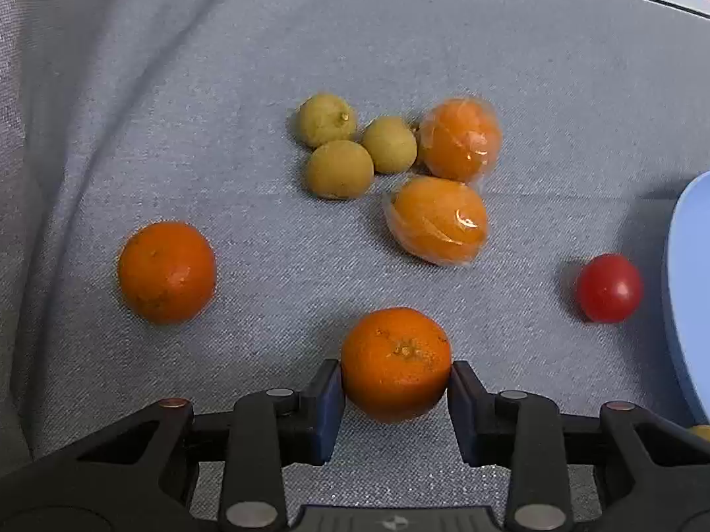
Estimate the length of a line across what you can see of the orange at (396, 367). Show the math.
True size ~ 3.5 cm
Opposite edges: (390, 308), (402, 420)
Size in the image = sqrt((402 - 390)**2 + (420 - 308)**2) = 113 px
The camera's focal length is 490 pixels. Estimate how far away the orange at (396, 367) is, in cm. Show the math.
Depth = focal length * true size / size in the image = 490 * 3.5 / 113 = 15.2 cm
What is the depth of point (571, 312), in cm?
21.5
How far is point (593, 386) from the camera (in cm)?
20.0
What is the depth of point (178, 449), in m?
0.078
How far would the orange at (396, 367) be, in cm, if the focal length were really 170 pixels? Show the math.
Depth = focal length * true size / size in the image = 170 * 3.5 / 113 = 5.3 cm
